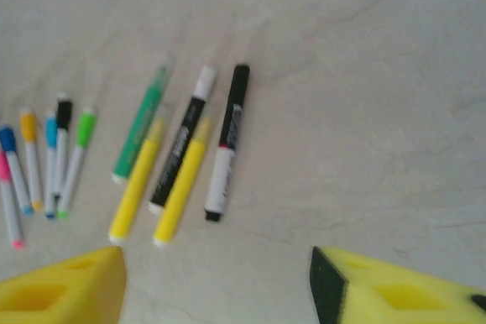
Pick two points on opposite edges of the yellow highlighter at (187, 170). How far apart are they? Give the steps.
Actual size ≈ 12.8 cm
Opposite edges: (159, 246), (209, 116)
Apparent size = sqrt((209 - 159)^2 + (246 - 116)^2) = 139 px
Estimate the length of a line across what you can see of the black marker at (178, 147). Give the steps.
Actual size ≈ 14.6 cm
Opposite edges: (153, 212), (211, 67)
Apparent size = sqrt((211 - 153)^2 + (212 - 67)^2) = 156 px
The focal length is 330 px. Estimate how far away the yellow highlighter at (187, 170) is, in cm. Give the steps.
Distance from the camera = focal length * actual size / apparent size = 330 * 12.8 / 139 = 30.4 cm
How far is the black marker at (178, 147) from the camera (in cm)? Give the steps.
Distance from the camera = focal length * actual size / apparent size = 330 * 14.6 / 156 = 30.9 cm
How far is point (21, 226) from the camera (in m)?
0.343
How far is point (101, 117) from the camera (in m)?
0.349
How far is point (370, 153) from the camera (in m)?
0.270
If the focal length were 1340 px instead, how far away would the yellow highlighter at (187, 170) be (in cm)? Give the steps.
Distance from the camera = focal length * actual size / apparent size = 1340 * 12.8 / 139 = 123.4 cm
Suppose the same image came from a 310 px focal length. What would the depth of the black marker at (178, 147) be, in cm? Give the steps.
Distance from the camera = focal length * actual size / apparent size = 310 * 14.6 / 156 = 29.0 cm
